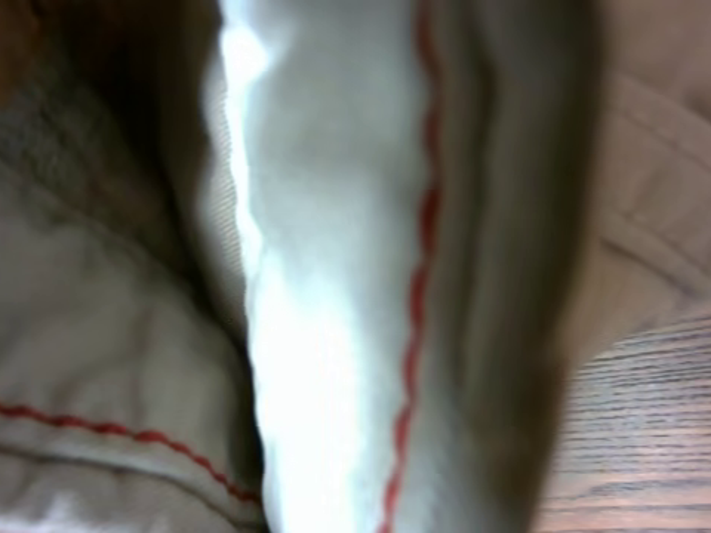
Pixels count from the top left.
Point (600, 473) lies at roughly 7 in from the camera.
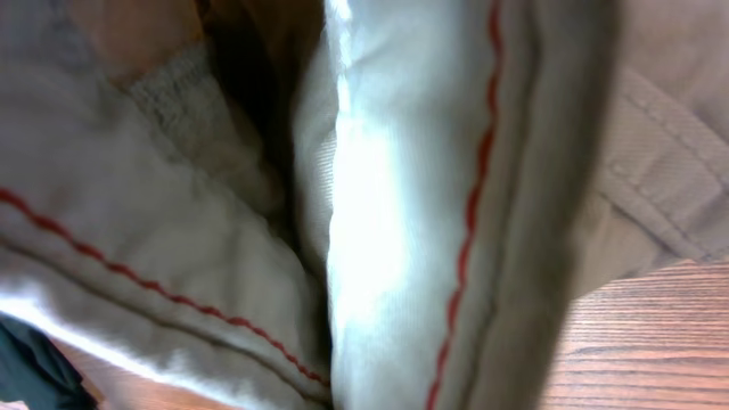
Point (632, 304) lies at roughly 8 in from the camera.
